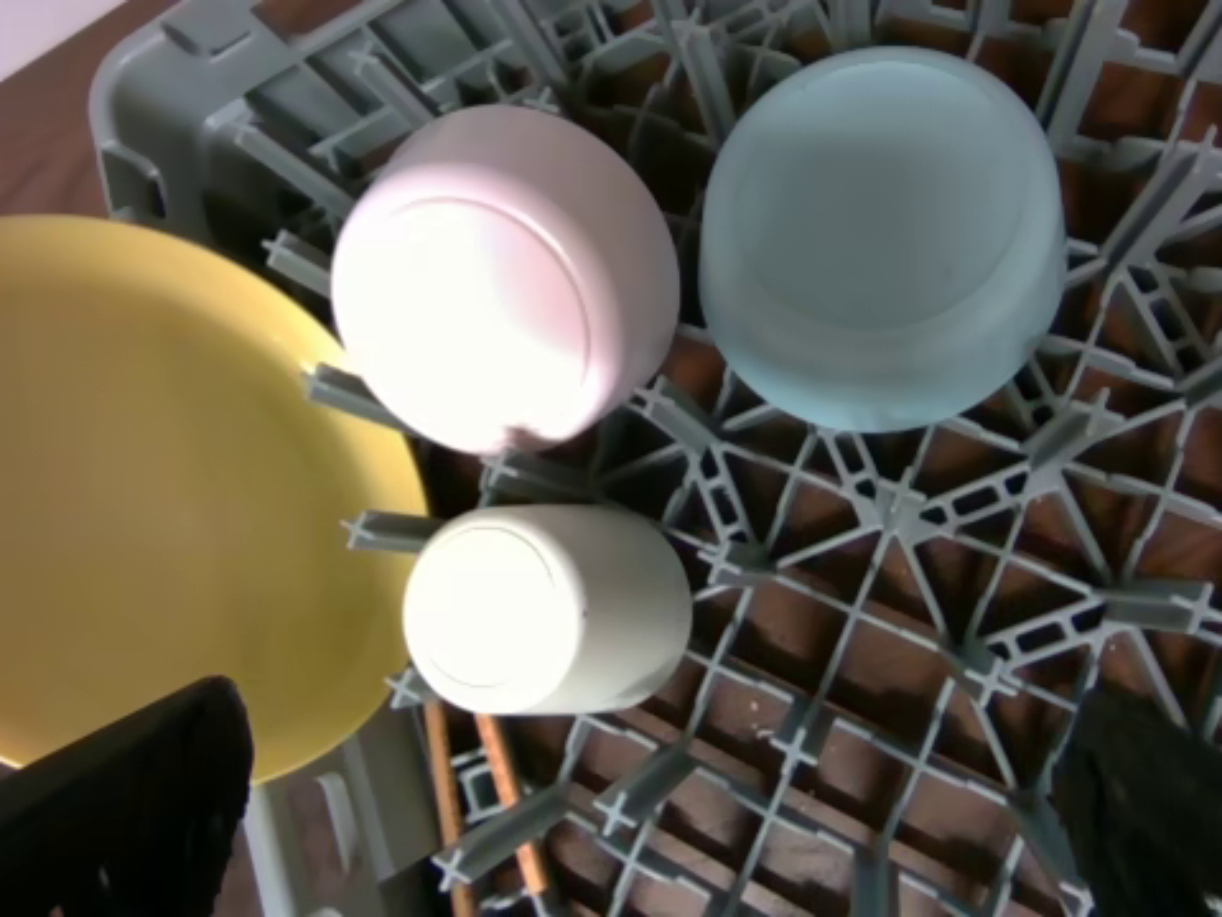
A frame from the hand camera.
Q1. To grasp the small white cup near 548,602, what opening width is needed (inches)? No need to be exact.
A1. 2 in

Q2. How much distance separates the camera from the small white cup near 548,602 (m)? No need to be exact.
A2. 0.23 m

